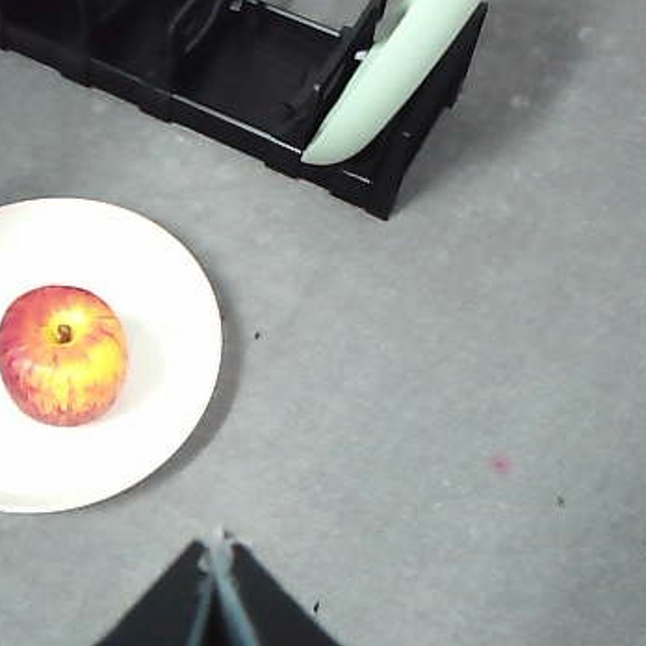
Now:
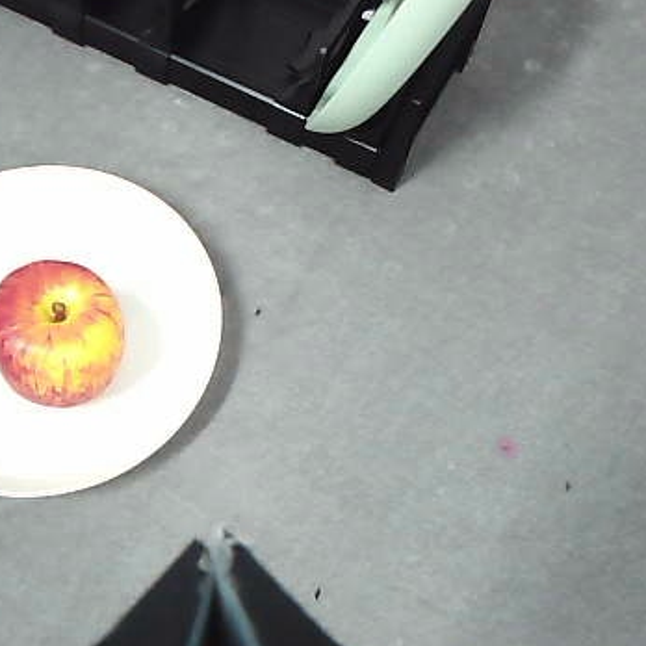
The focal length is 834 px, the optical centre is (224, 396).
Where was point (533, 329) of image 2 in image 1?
[524, 350]
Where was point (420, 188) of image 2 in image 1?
[412, 217]
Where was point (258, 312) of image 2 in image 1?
[258, 336]
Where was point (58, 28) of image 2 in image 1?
[66, 71]
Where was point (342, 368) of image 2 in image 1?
[339, 388]
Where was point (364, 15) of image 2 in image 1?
[357, 56]
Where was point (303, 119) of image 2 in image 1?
[299, 153]
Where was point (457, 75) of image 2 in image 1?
[447, 110]
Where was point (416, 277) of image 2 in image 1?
[410, 301]
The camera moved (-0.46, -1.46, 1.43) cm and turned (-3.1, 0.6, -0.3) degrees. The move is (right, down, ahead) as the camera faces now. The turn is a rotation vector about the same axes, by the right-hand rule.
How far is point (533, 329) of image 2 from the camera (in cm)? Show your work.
Match in image 1: (524, 350)
Lens distortion: small
Without the rotation = (524, 350) rotated by (3.1, -0.6, 0.3) degrees = (516, 306)
Shift in y = 306 - 329 = -23 px
Pixels from centre = 306 - 396 = -90 px
Depth = (focal length * move down - pixels from centre * move ahead) / shift = (834 * (-1.46) - (-90) * 1.43) / (-23) = (-1217.64 - (-128.7)) / (-23) = -1088.94 / (-23) = 47.3 cm
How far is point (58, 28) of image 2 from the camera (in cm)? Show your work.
Match in image 1: (66, 71)
Lens distortion: small
Without the rotation = (66, 71) rotated by (3.1, -0.6, 0.3) degrees = (55, 16)
Shift in y = 16 - 28 = -12 px
Pixels from centre = 16 - 396 = -380 px
Depth = (focal length * move down - pixels from centre * move ahead) / shift = (834 * (-1.46) - (-380) * 1.43) / (-12) = (-1217.64 - (-543.4)) / (-12) = -674.24 / (-12) = 56.2 cm
